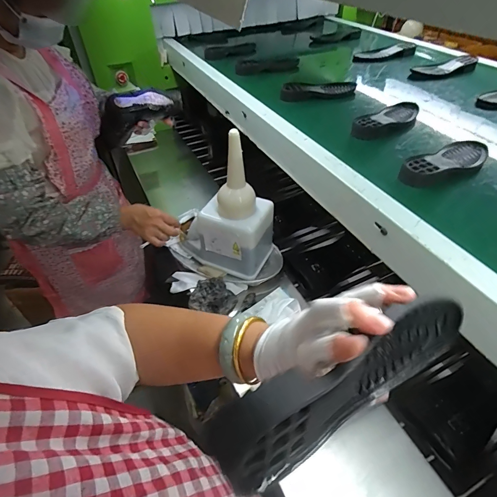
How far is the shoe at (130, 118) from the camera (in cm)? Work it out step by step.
Edge pixels: (95, 142), (177, 96)
Real size across the view ≈ 26.2 cm
Size in the image = √((177 − 95)² + (142 − 96)²) = 94 px
Focal length ≈ 330 px
Depth = focal length × real size / size in the image = 330 × 26.2 / 94 = 92.0 cm
